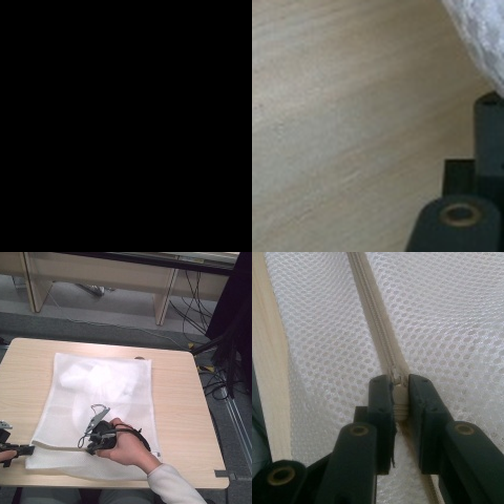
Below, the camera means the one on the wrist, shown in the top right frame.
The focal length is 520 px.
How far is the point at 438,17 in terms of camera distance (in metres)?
0.140

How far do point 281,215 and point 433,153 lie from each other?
37mm

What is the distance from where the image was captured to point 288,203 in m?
0.117

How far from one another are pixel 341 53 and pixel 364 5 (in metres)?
0.015

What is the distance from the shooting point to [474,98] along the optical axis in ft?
0.444

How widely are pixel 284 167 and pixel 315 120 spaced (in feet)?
0.042

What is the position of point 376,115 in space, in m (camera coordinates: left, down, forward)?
(0.000, -0.003, 0.127)

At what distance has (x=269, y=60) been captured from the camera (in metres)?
0.125

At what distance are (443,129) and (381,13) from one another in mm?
34

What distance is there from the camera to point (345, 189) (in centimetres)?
12.0

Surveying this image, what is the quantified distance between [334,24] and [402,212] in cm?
4.9

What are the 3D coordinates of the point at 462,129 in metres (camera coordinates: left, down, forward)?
(-0.022, 0.001, 0.132)

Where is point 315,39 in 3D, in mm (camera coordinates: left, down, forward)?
(15, -21, 129)

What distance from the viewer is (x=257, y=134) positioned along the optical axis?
4.70 inches

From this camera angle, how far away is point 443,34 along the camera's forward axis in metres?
0.139

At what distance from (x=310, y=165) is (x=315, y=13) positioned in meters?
0.038

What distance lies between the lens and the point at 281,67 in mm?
125

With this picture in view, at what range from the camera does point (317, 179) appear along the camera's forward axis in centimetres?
12.0
